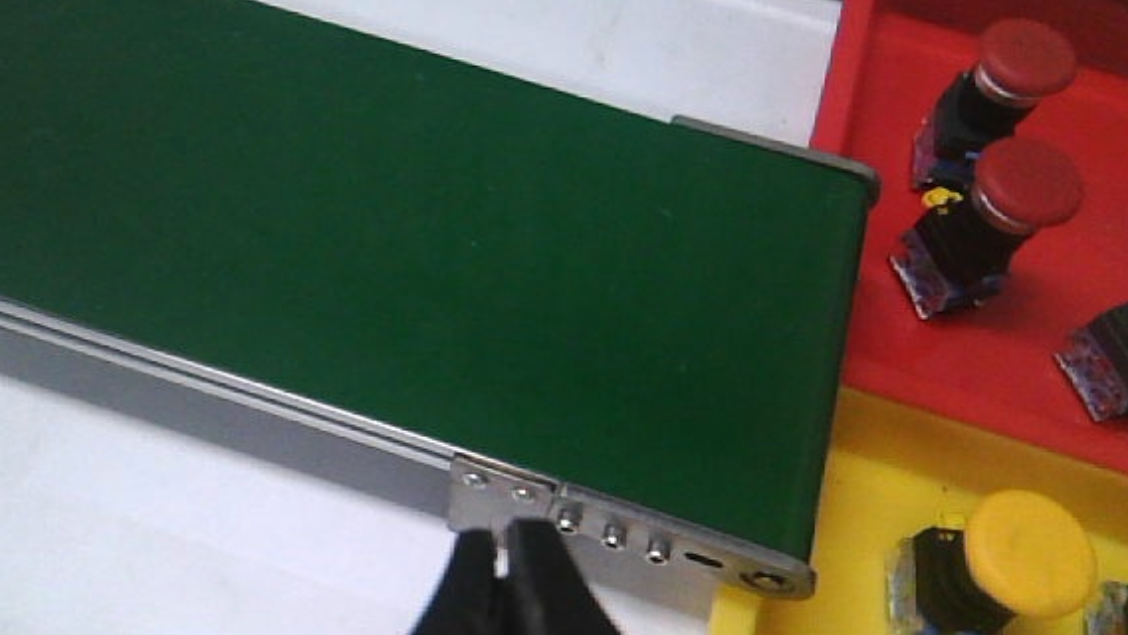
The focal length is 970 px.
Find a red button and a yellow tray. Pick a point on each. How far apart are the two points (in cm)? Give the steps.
Red button: at (1025, 56), depth: about 37.8 cm
Yellow tray: at (910, 469), depth: about 37.4 cm
Gap across the image: about 16.4 cm
Depth gap = 37.8 - 37.4 = 0.4 cm
Distance = sqrt(gap across the image^2 + depth gap^2) = sqrt(16.4^2 + 0.4^2) = 16.4 cm
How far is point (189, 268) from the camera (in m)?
0.321
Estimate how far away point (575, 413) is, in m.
0.305
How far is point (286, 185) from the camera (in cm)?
34.0
